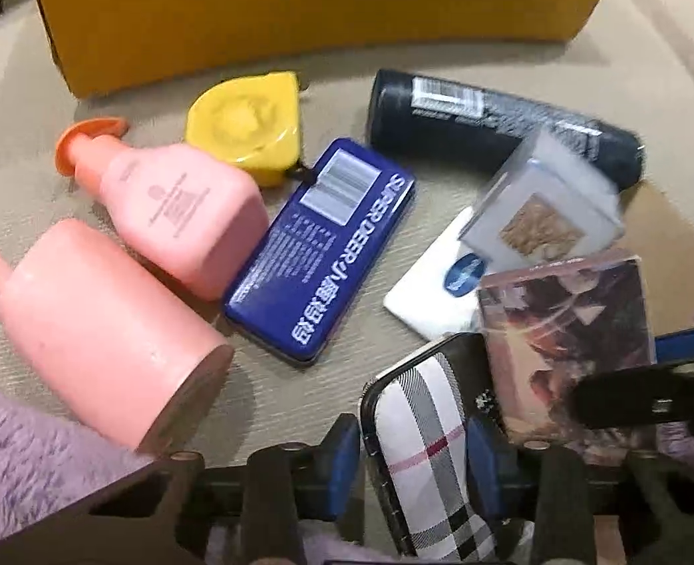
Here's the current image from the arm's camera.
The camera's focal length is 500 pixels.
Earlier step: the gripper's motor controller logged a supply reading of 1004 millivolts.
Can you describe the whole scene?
A mix of small items lies on a beige fabric surface, including a pink bottle, a pink cylinder, a yellow tape measure, a dark blue tin, a black can and a plaid case. Part of a mustard-yellow box shows at the top, and something fuzzy and purple is at the lower left. Dark gripper parts are visible along the bottom edge.

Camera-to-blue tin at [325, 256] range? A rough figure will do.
8 inches

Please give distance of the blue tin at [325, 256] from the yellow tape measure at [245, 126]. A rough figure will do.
3 inches

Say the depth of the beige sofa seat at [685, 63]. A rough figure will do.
13 inches

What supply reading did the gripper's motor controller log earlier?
1004 millivolts

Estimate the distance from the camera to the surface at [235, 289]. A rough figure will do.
8 inches

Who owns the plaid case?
I can't tell from the photo who owns it.

